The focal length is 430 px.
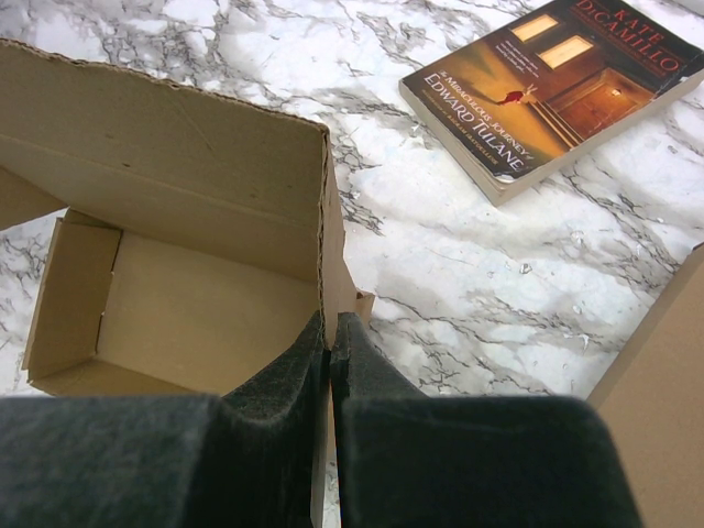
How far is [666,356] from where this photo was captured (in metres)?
0.239

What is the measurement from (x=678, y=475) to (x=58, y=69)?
31.0 cm

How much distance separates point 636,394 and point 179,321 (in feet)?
0.892

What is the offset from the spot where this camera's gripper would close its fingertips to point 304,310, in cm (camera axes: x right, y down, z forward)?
(-2.4, 1.0, 12.1)

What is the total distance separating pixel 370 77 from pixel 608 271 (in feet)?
0.781

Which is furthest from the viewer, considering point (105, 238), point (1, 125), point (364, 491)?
point (105, 238)

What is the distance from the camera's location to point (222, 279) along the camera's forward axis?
0.911 feet

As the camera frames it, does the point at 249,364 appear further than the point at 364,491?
Yes

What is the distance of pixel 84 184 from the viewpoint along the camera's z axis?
20.2 centimetres

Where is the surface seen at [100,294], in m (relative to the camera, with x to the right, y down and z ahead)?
(-0.166, 0.018, 0.281)

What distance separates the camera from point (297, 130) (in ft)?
0.335

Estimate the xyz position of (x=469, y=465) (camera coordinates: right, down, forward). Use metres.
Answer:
(0.008, 0.014, 0.031)

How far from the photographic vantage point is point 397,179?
0.327 meters

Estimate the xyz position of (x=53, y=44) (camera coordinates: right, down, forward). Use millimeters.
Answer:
(-281, -207, 400)

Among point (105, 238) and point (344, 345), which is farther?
point (105, 238)

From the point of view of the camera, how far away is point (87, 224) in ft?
0.859

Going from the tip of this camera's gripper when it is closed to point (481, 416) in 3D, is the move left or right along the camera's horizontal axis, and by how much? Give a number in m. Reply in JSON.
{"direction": "right", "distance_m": 0.017}

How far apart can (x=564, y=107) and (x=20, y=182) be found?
0.347 meters

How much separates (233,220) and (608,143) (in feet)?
0.955

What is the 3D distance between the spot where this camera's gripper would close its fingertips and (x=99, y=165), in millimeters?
115

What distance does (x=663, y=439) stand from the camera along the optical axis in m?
0.225

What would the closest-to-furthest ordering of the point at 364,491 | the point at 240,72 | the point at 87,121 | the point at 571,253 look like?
the point at 364,491
the point at 87,121
the point at 571,253
the point at 240,72

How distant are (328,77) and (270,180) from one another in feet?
0.870

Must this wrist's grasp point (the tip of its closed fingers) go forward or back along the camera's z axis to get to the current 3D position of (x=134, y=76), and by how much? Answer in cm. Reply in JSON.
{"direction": "back", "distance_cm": 4.2}

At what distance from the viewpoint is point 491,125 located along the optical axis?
12.41 inches

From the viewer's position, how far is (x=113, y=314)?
0.932 ft
